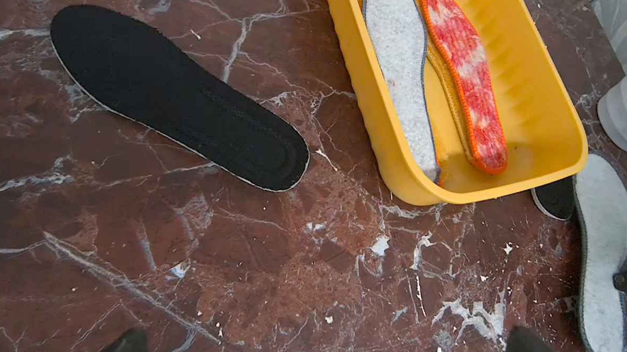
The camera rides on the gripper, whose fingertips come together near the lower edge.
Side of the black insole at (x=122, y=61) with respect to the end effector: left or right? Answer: Aligning the TCP with the black insole at (x=122, y=61) requires a shift to the left.
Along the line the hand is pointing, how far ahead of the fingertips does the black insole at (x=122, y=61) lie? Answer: Ignoring sideways offset, the black insole at (x=122, y=61) is ahead of the fingertips along the gripper's pointing direction by 0.232 metres.
